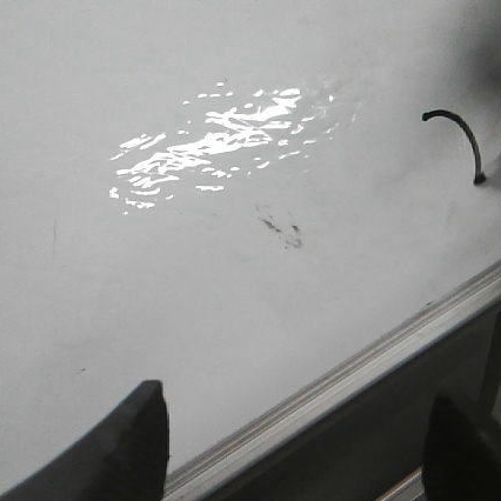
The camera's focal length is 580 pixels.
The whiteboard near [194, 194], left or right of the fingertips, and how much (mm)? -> 45 millimetres to the left.
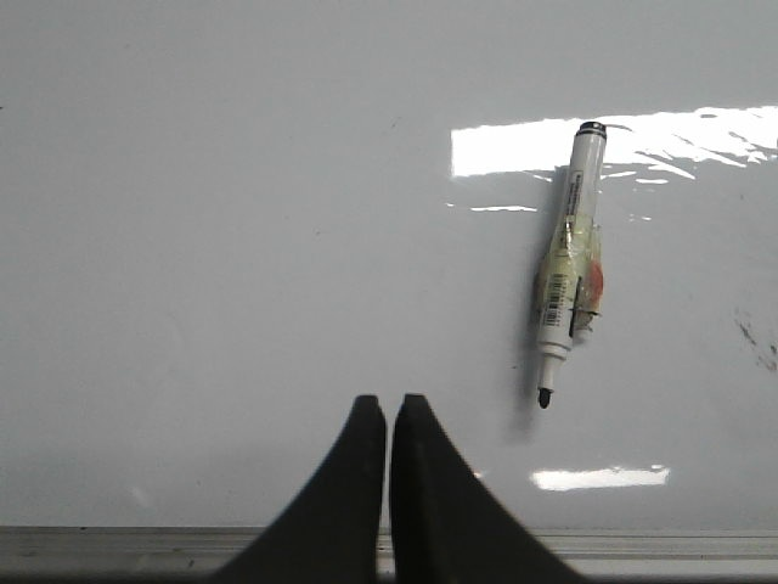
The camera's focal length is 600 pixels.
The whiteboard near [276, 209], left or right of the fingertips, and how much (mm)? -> 53 millimetres to the left.
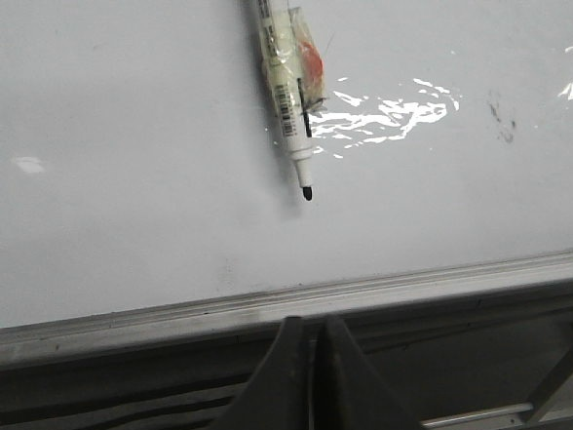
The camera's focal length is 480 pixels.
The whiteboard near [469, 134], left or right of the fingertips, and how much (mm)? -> 87 millimetres to the right.
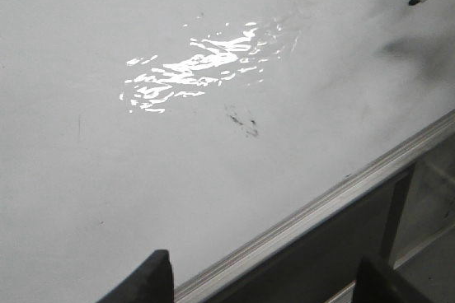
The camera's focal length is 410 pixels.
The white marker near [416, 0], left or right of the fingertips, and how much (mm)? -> 106 millimetres to the right.
